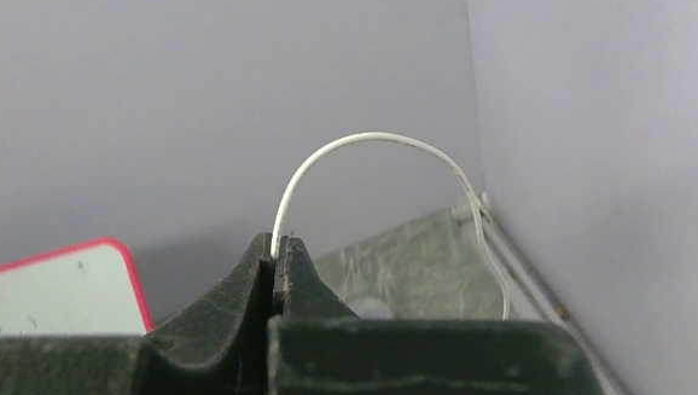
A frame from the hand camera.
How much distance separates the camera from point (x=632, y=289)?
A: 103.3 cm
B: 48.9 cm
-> B
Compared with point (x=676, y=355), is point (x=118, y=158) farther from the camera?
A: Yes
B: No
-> A
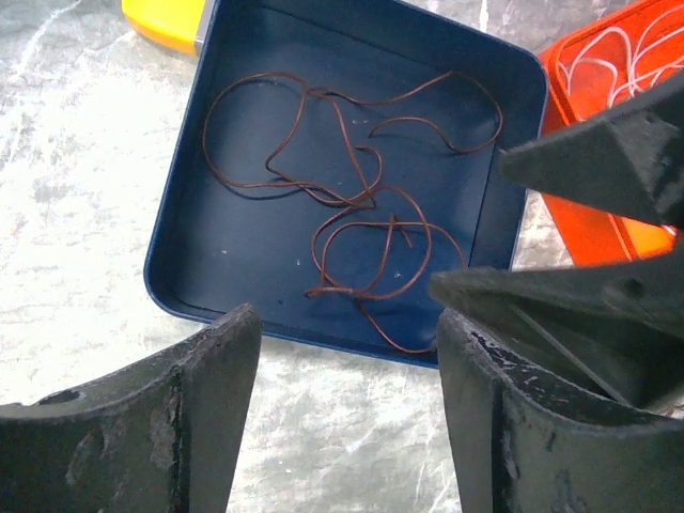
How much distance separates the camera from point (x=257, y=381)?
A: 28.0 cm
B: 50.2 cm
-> A
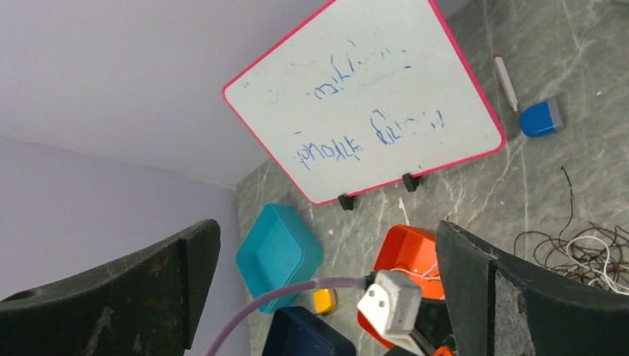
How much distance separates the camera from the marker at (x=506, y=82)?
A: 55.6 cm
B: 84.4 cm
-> A
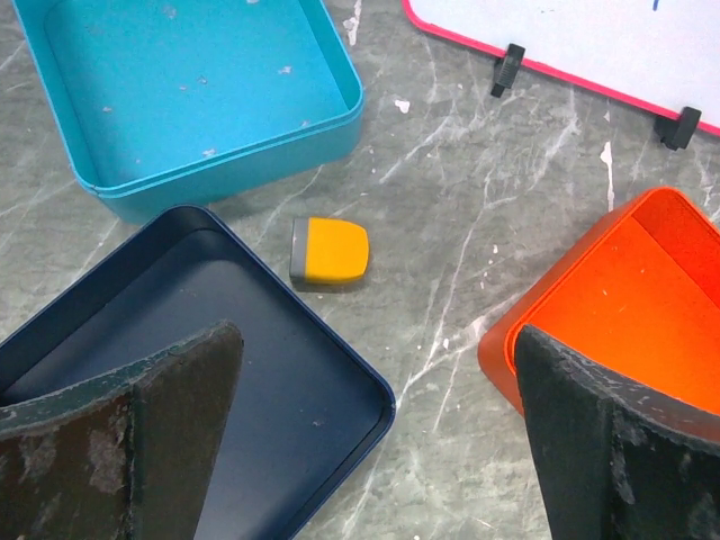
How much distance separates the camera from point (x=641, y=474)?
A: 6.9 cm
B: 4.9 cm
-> A
